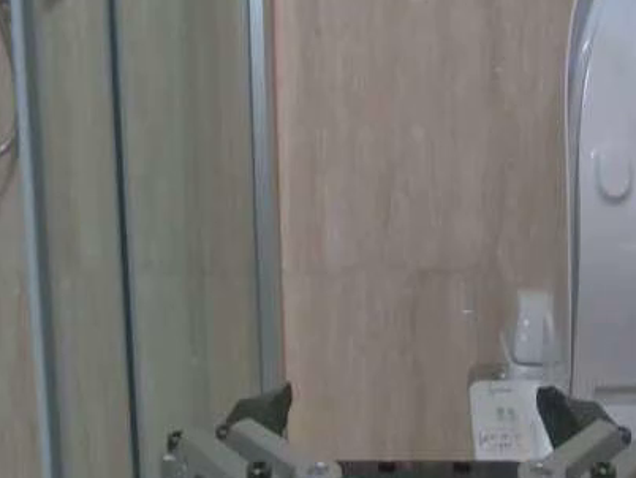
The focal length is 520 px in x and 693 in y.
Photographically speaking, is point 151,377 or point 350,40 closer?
point 151,377

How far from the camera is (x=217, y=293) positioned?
75.1cm

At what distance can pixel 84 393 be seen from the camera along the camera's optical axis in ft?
1.56

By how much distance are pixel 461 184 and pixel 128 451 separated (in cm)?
52.3

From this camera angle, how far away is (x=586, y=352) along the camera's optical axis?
447 millimetres

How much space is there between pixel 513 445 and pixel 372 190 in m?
0.40

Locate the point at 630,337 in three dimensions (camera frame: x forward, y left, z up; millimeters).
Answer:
(434, -285, -68)

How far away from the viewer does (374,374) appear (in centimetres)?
82.4

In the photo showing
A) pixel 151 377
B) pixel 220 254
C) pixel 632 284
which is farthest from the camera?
pixel 220 254

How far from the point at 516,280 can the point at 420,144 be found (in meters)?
0.22

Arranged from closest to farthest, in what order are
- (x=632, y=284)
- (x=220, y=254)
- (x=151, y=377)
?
(x=632, y=284), (x=151, y=377), (x=220, y=254)

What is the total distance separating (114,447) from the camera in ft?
1.65

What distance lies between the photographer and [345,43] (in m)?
0.81

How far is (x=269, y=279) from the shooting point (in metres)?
0.83

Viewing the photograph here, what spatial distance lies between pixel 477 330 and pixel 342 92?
1.155 ft

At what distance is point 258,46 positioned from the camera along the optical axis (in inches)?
31.45

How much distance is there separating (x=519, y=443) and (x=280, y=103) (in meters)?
0.54

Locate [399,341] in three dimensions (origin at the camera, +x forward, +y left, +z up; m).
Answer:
(0.814, -0.131, -0.123)

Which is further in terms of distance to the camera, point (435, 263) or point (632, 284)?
point (435, 263)

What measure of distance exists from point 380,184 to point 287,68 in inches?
8.00

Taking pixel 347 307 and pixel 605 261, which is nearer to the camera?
pixel 605 261

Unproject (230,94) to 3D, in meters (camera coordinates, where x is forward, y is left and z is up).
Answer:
(0.767, 0.122, 0.155)

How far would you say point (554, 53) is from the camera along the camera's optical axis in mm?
730
